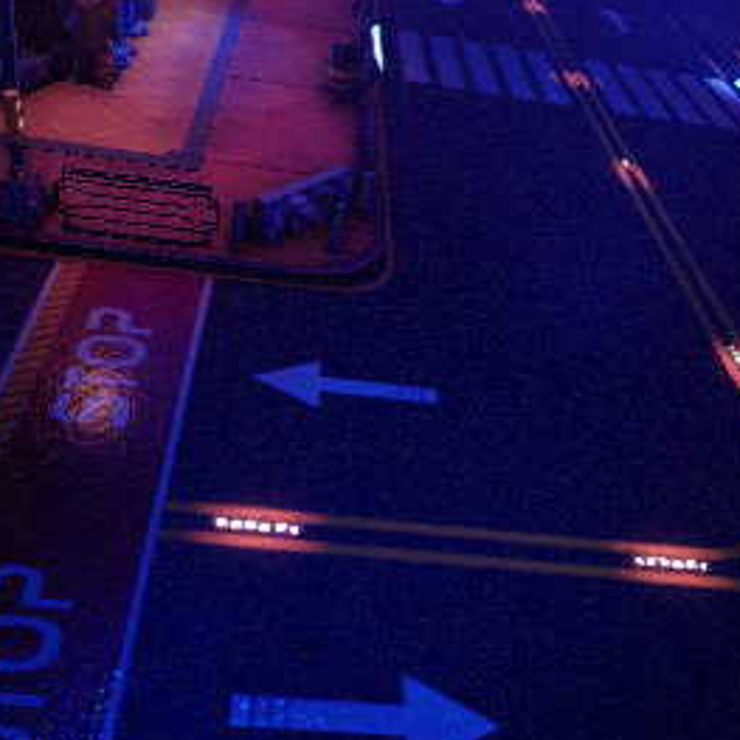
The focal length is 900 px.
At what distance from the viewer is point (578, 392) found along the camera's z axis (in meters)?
15.1

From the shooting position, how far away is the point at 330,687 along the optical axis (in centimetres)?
1015

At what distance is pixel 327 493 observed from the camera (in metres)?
12.4

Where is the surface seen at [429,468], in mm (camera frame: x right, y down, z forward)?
(863, 1393, 13116)

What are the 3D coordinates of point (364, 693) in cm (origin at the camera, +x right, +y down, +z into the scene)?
(-6, 356, 1016)

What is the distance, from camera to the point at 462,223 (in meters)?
19.2

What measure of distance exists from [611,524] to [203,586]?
574cm

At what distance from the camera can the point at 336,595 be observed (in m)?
11.1

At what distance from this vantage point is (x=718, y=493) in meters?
13.7

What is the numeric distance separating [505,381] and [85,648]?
7884 mm

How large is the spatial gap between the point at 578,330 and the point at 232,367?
6.52 m

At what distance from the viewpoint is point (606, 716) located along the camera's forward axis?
410 inches

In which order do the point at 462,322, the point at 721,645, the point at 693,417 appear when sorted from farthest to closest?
the point at 462,322 → the point at 693,417 → the point at 721,645

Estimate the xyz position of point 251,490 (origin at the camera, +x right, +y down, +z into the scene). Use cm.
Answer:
(-159, 160, 1223)

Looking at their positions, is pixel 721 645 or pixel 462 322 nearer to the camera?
pixel 721 645

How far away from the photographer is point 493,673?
10.6 metres

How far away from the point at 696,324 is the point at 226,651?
1143cm

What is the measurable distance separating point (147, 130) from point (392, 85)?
8.03 m

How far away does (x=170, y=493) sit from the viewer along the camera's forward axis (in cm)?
1196

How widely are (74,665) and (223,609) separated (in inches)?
68.2

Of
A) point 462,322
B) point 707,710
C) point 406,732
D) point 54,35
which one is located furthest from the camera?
point 54,35

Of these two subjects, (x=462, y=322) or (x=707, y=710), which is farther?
(x=462, y=322)

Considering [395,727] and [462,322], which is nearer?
[395,727]
